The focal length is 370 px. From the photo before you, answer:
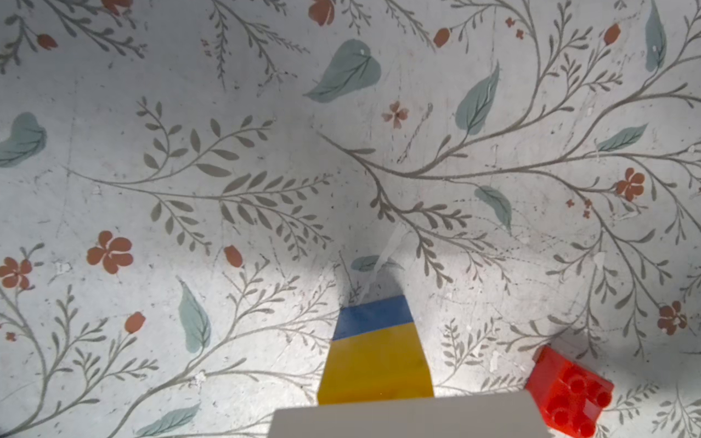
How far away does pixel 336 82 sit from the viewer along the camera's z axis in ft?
0.554

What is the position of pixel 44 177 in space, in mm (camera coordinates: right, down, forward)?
(-119, -14, 168)

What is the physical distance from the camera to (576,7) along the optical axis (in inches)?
6.66

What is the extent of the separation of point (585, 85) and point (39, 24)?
0.751ft

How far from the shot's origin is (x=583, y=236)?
6.82 inches

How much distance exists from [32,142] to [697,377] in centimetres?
34.0

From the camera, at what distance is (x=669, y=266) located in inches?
6.86

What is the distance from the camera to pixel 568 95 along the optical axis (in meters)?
0.171

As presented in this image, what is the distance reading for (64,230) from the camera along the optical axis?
169 millimetres

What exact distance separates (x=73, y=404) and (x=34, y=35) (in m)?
0.140

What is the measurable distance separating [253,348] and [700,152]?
24.4cm

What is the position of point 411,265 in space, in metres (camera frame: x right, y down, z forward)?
(0.030, 0.021, 0.172)

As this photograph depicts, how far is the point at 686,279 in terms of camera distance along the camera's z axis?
0.573 ft

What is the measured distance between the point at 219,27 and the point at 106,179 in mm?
74

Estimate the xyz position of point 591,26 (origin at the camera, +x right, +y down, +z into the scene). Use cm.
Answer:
(11.5, -8.5, 17.0)

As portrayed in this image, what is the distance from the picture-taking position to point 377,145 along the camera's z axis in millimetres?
170

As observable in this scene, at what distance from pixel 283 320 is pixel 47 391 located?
0.101 metres

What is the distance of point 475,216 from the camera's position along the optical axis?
172 mm
